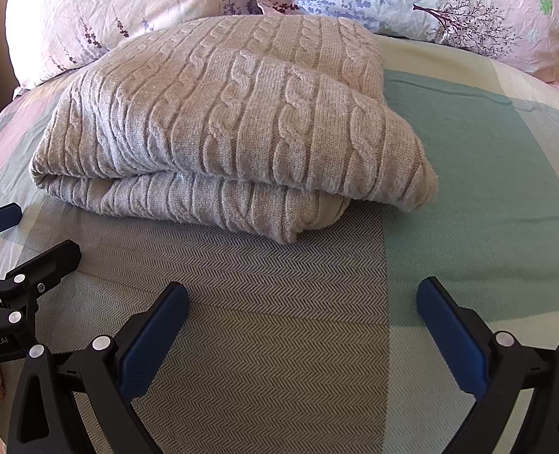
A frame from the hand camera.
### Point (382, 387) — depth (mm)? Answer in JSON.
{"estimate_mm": 83}

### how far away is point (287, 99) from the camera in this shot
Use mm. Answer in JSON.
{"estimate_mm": 95}

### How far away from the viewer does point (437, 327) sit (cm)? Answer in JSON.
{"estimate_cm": 8.2}

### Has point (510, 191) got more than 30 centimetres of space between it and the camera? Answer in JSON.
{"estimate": false}

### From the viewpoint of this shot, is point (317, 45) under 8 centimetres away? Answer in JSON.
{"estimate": false}

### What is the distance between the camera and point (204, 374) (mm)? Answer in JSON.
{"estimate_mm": 91}

